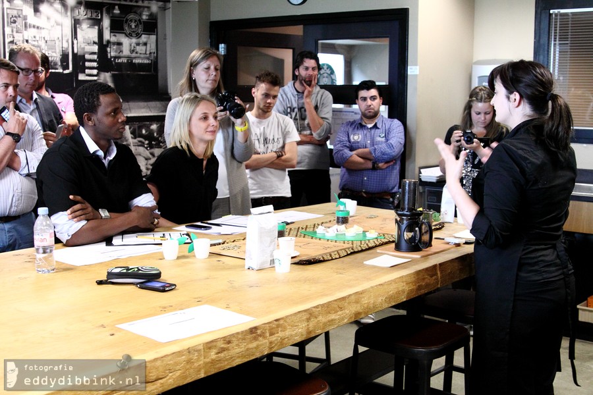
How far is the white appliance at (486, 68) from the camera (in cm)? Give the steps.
Edge pixels: (475, 61), (509, 61)
Real size ≈ 31.6 cm
Size in the image = 509 - 475 = 34 px
Focal length ≈ 660 px
Distance from the camera = focal length * real size / size in the image = 660 * 31.6 / 34 = 613.4 cm
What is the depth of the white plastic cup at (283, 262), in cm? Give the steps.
Edge pixels: (282, 250), (282, 273)
Real size ≈ 8.0 cm
Size in the image = 273 - 250 = 23 px
Distance from the camera = focal length * real size / size in the image = 660 * 8.0 / 23 = 229.6 cm
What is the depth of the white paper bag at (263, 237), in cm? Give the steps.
Edge pixels: (263, 206), (259, 269)
Real size ≈ 22.5 cm
Size in the image = sqrt((263 - 259)^2 + (269 - 206)^2) = 63 px
Distance from the camera = focal length * real size / size in the image = 660 * 22.5 / 63 = 235.7 cm
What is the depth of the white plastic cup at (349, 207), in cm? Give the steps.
Edge pixels: (342, 198), (352, 216)
Real size ≈ 11.0 cm
Size in the image = sqrt((352 - 342)^2 + (216 - 198)^2) = 21 px
Distance from the camera = focal length * real size / size in the image = 660 * 11.0 / 21 = 345.7 cm
